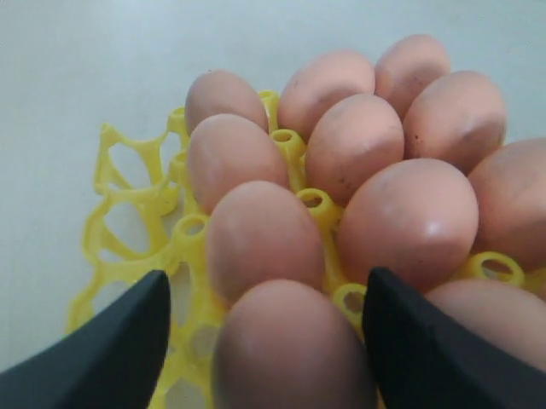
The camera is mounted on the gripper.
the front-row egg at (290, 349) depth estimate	9.5 cm.
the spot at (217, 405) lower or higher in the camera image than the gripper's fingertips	Lower.
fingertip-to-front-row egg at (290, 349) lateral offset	0.4 cm to the right.
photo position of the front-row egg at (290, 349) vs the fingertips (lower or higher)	Lower.
